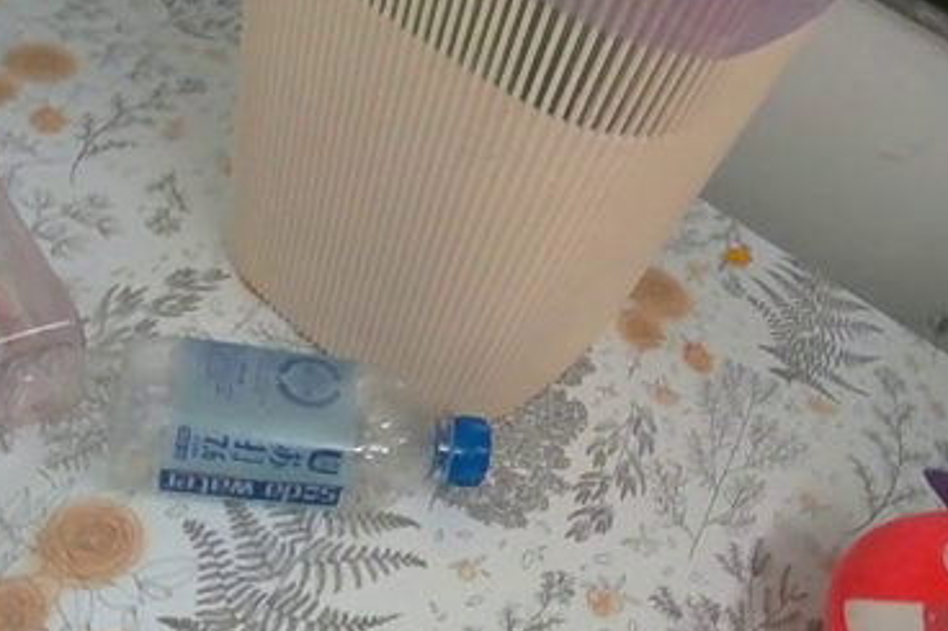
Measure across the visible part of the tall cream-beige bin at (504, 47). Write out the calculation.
Real size ~ 22.7 cm
Edge pixels: (245, 28), (782, 68)
Size in pixels = sqrt((782 - 245)**2 + (68 - 28)**2) = 538 px
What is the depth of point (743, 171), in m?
0.866
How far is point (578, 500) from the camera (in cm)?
51.0
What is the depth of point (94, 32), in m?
0.644
